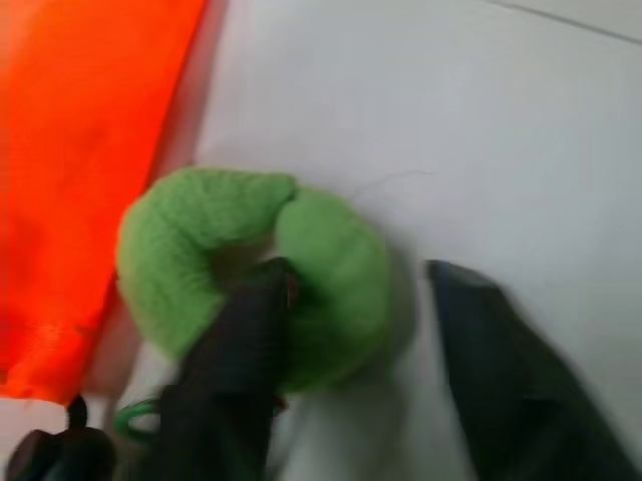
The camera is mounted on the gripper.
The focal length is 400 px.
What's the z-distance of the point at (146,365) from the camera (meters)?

Roughly 0.11 m from the viewpoint.

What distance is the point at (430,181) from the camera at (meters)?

Roughly 0.12 m.

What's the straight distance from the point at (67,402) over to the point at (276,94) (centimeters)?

12 cm

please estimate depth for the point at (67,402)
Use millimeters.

That's 101 mm.

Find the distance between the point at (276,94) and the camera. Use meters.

0.15 m, roughly.

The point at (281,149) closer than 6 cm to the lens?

no

